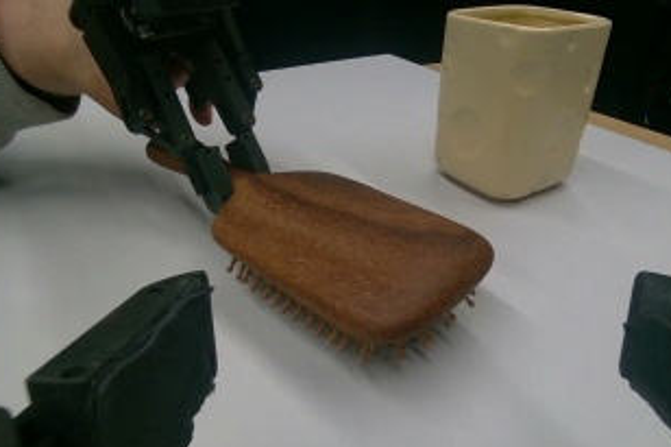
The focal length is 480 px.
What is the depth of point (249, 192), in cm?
24.1
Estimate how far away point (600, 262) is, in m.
0.271
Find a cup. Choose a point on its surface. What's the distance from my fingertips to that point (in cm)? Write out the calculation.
Where the fingertips would meet: pixel (415, 289), depth ≈ 11.2 cm
Cup: pixel (521, 49), depth ≈ 26.2 cm
Ahead = object depth − fingertip depth = 26.2 − 11.2 = 15.0 cm
Right of the fingertips ≈ 7.1 cm
Down from the fingertips ≈ -12.4 cm
Total distance = √(ahead² + right² + down²) = √(15.0² + 7.1² + (-12.4)²) = 20.7 cm
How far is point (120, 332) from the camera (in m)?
0.068
